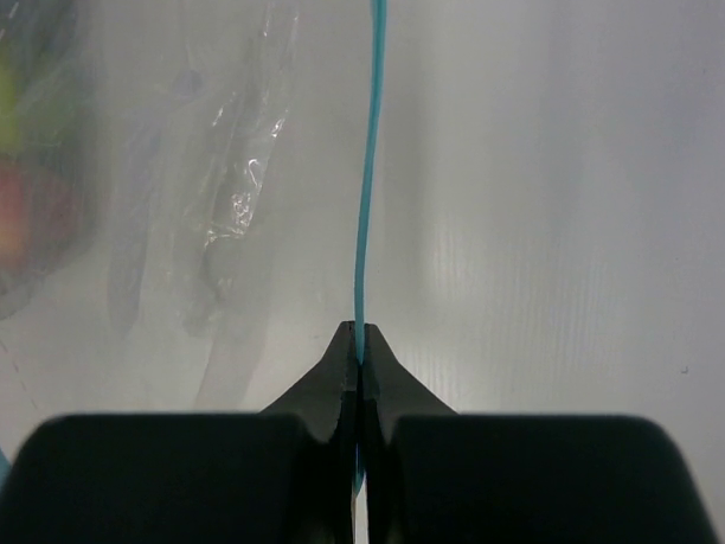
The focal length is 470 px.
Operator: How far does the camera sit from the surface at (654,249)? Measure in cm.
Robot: 31.1 centimetres
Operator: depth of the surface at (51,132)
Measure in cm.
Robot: 32.7 centimetres
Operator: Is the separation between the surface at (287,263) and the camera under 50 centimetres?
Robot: Yep
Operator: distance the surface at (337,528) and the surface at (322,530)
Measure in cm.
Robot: 1.0 centimetres
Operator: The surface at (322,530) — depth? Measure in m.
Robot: 0.059 metres
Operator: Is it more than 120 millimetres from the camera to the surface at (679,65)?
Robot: Yep
